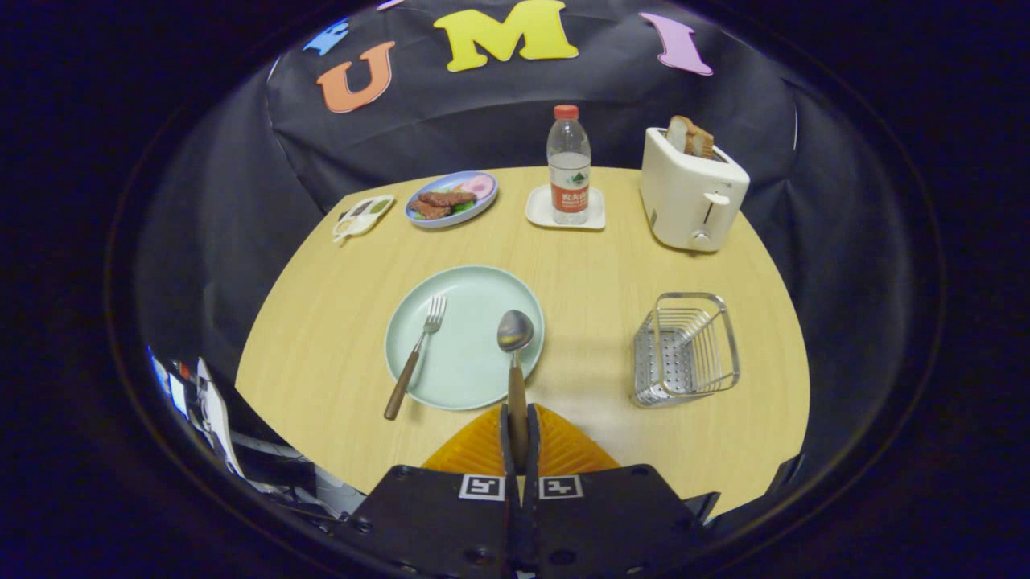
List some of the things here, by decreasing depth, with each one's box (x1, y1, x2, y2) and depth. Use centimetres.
1. white square tray: [525, 183, 606, 230]; 45.4 cm
2. fork with brown handle: [384, 294, 447, 421]; 34.7 cm
3. light green plate: [385, 265, 544, 410]; 29.3 cm
4. plastic water bottle: [547, 105, 591, 224]; 28.2 cm
5. white toaster: [640, 128, 749, 252]; 27.0 cm
6. metal wire basket: [633, 293, 740, 407]; 26.1 cm
7. bread slice: [666, 115, 714, 159]; 25.0 cm

